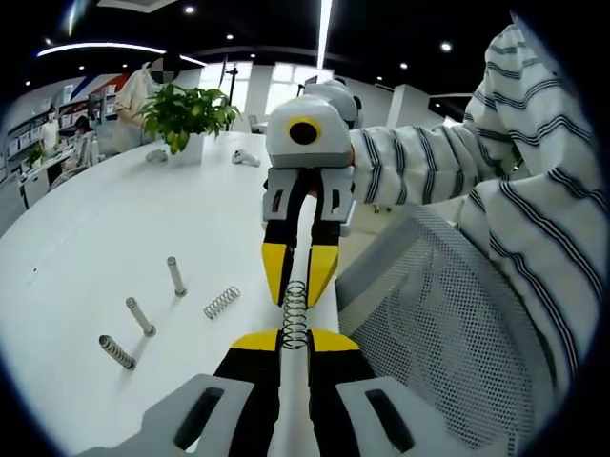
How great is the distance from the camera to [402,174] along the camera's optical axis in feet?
0.798

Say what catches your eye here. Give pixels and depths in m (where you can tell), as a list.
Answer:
- sprung pin [117,350]
- loose spring [220,303]: 0.225 m
- held spring [294,314]

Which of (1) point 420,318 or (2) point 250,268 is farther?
(2) point 250,268

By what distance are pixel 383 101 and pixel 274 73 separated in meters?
2.953

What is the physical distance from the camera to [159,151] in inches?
26.33

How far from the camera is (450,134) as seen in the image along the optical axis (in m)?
0.216

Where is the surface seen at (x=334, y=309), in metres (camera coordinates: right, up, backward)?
(0.047, -0.099, -0.259)

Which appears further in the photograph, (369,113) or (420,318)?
(369,113)

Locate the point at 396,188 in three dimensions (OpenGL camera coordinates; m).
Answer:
(0.134, 0.068, -0.250)

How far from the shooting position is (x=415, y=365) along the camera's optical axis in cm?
15.6

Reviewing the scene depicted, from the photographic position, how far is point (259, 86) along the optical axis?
4227mm

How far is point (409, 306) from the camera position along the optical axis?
20.4 centimetres

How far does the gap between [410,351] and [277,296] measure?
0.533 feet

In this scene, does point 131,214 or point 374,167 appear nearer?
point 374,167

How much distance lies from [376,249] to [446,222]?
105mm

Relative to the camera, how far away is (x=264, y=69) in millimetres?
3988

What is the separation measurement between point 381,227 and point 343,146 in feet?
7.848

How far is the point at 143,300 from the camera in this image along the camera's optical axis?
19.7cm
